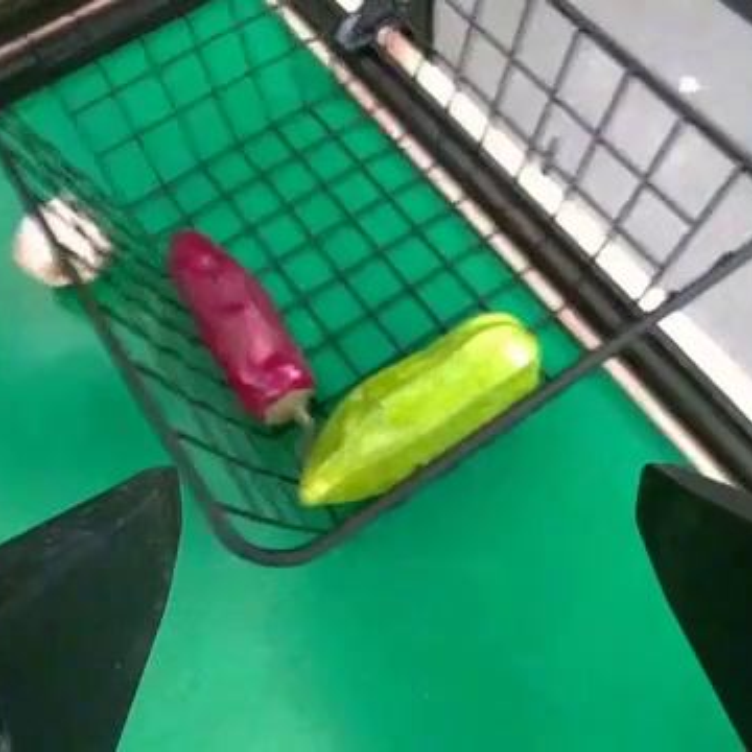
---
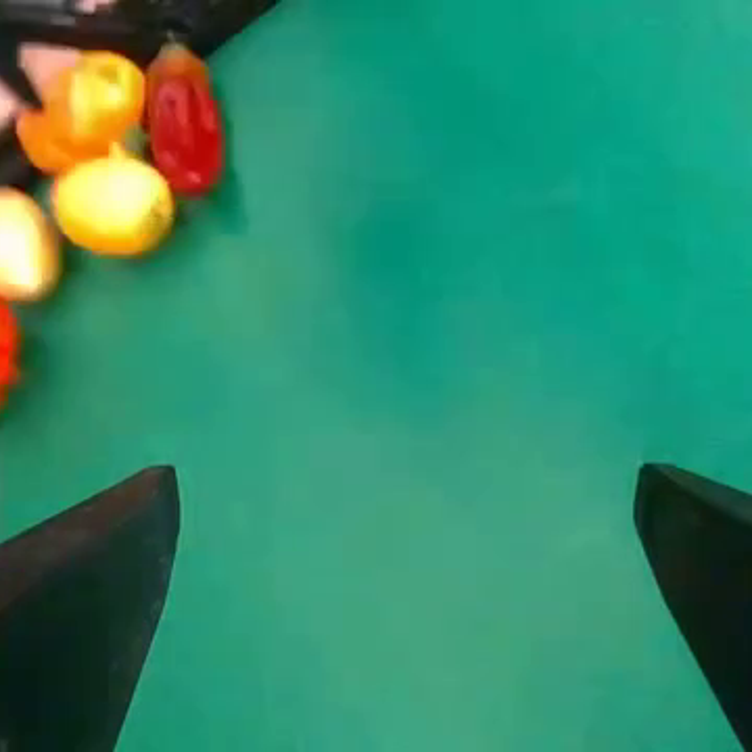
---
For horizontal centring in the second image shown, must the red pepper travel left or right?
Right.
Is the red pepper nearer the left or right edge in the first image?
Left.
